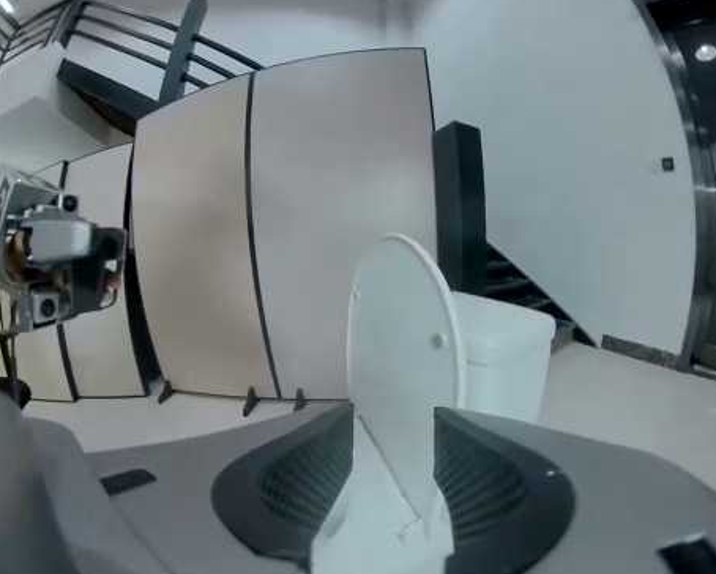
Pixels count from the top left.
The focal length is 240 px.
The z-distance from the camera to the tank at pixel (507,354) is 19 centimetres.
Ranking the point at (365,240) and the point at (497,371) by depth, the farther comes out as the point at (365,240).
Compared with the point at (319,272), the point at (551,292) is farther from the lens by 54 centimetres.
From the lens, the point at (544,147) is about 148 centimetres away.
